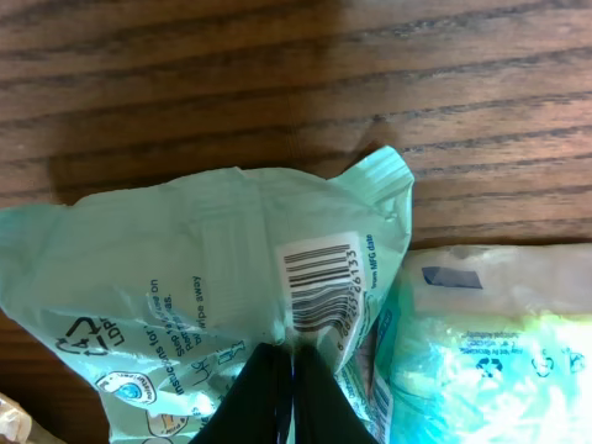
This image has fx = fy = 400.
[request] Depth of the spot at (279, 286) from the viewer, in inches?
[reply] 3.2 inches.
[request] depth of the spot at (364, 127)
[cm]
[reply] 8.2 centimeters.
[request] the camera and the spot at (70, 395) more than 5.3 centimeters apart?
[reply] Yes.
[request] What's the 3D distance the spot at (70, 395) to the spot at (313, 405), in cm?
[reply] 9.6 centimeters.
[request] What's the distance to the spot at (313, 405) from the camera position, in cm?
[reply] 6.5 centimeters.
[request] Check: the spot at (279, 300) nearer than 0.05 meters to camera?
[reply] No.
